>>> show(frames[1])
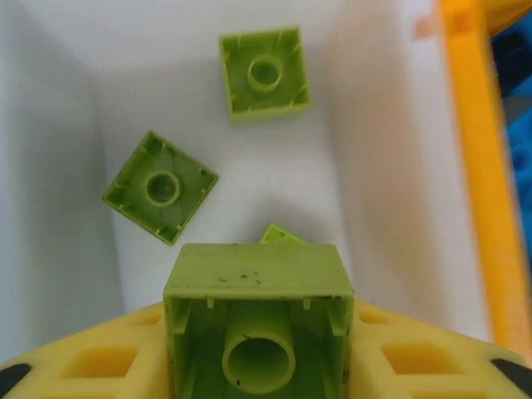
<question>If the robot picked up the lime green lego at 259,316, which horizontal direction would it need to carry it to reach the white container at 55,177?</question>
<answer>Left</answer>
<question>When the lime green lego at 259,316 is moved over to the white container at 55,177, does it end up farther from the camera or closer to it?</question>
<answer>Farther</answer>
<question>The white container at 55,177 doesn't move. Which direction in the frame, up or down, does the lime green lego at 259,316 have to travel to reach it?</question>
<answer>Up</answer>
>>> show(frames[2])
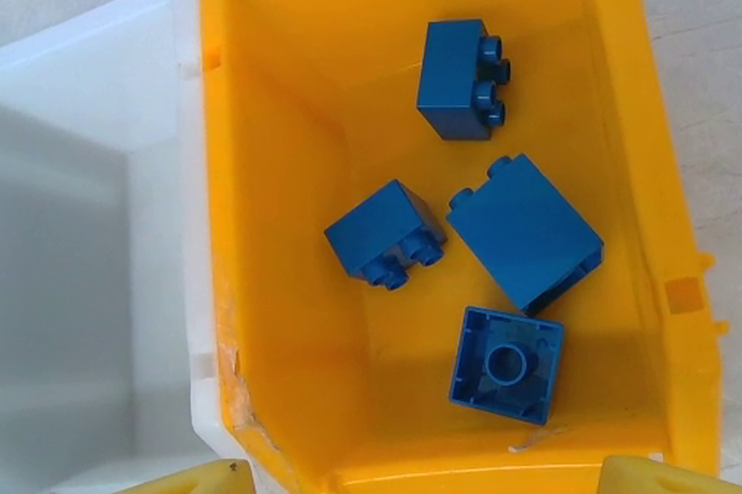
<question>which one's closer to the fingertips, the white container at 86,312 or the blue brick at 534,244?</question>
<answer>The blue brick</answer>
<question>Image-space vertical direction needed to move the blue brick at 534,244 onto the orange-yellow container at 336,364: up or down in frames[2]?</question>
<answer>Down</answer>
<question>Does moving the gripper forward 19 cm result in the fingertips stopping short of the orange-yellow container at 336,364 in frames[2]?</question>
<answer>No</answer>
